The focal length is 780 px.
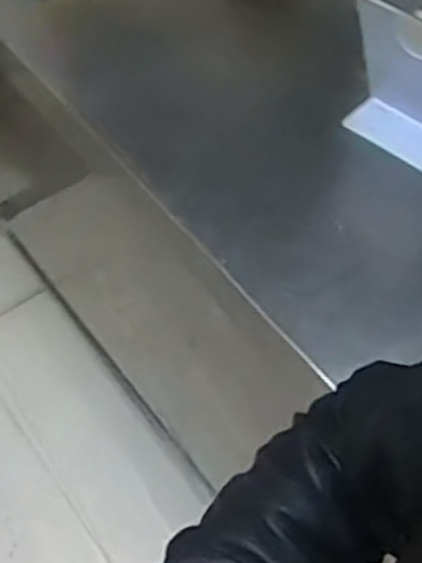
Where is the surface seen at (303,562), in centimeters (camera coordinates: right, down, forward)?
(4.4, 13.2, 37.1)

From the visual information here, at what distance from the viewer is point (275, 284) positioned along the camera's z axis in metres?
0.635

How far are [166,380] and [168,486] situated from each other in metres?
0.399

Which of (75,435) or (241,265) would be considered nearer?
(241,265)

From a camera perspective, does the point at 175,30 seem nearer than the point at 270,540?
No

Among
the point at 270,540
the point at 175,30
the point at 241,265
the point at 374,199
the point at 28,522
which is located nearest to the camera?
the point at 270,540

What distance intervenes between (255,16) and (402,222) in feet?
1.117

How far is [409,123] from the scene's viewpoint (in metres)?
0.746

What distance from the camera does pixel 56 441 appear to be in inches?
57.54

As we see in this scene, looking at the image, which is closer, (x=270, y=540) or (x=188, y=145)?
(x=270, y=540)

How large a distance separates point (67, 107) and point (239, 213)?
8.26 inches

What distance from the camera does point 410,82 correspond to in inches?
26.94

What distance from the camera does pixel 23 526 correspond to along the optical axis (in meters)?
1.380

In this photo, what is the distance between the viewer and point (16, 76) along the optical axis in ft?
2.660

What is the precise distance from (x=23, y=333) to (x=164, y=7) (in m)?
0.826

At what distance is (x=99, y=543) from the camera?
1.367m

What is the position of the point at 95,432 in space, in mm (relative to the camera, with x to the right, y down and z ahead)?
(-215, 281, 1468)

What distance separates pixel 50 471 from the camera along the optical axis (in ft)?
4.713

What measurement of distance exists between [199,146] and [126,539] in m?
0.889

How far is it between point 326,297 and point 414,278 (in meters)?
0.088

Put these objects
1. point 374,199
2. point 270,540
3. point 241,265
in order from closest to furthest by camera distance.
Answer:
point 270,540 → point 241,265 → point 374,199

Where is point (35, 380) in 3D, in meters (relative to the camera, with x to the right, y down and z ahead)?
(-0.338, 0.189, 1.512)

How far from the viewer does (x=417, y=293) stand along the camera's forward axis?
660mm
